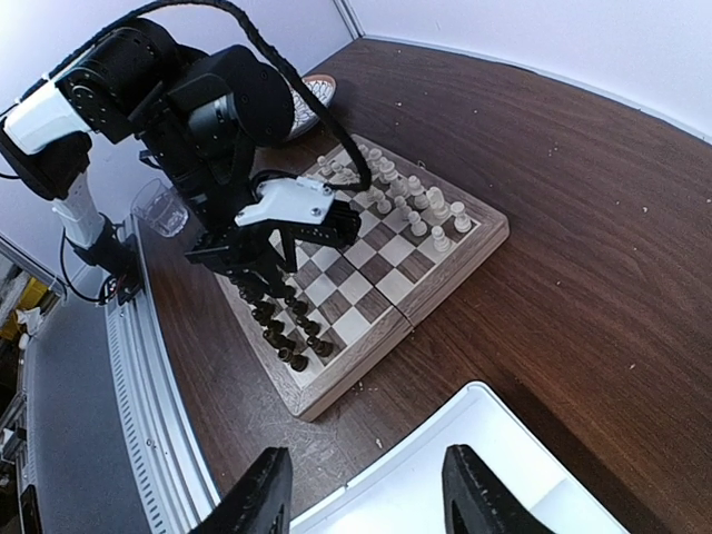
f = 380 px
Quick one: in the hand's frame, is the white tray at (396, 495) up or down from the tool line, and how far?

0.203 m down

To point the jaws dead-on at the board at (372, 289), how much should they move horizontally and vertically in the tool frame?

0.008 m right; 0.087 m down

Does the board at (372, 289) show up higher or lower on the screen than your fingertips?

Higher

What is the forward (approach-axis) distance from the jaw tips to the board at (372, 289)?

0.272 m

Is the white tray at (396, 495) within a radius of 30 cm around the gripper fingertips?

Yes

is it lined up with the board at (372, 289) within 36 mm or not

No

